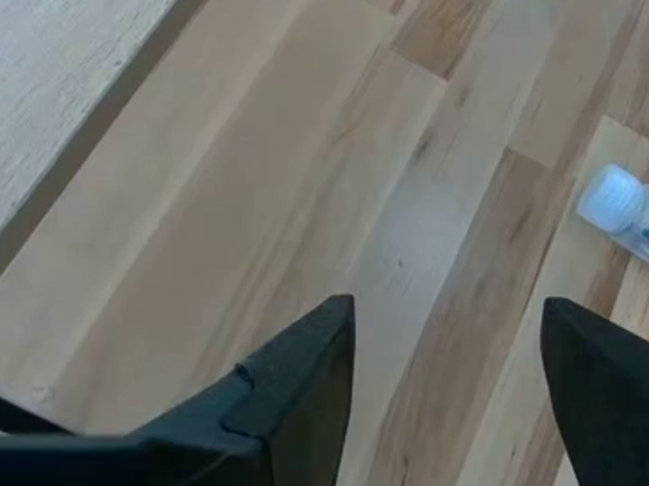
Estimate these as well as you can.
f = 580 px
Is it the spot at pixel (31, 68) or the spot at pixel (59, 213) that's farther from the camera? That would be the spot at pixel (59, 213).
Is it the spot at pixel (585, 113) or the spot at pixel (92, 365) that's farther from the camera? That would be the spot at pixel (585, 113).
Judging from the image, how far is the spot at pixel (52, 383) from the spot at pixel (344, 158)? The distance is about 0.168m.
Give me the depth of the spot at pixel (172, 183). Looks like 0.292m.
